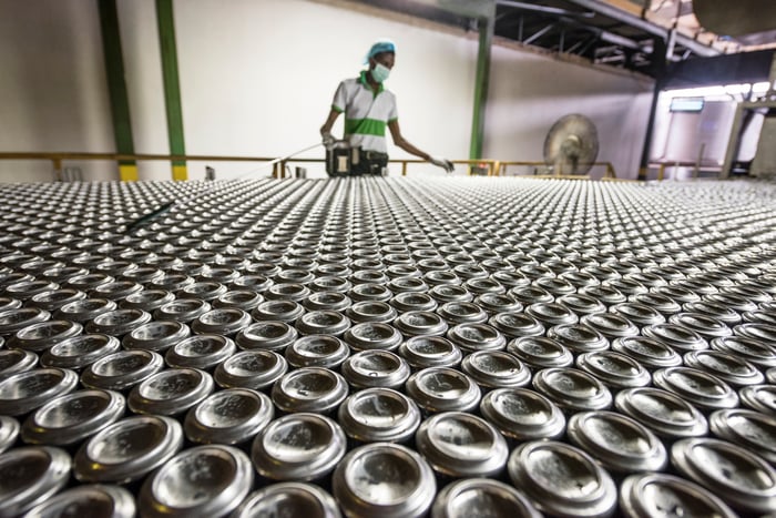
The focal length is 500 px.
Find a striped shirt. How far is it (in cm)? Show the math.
Pixel: (365, 112)
Edge pixels: (351, 79), (381, 152)
Size in pixels = sqrt((381 - 351)**2 + (152 - 79)**2) = 79 px
Physical size ~ 60.0 cm
Distance = focal length * physical size / size in pixels = 500 * 60.0 / 79 = 379.7 cm
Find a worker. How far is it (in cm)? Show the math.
Pixel: (371, 115)
Edge pixels: (371, 46), (381, 173)
Size in pixels = sqrt((381 - 371)**2 + (173 - 46)**2) = 127 px
Physical size ~ 96.0 cm
Distance = focal length * physical size / size in pixels = 500 * 96.0 / 127 = 378.0 cm
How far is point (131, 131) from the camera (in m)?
5.188
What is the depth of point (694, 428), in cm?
91.5
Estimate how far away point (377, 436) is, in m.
0.897
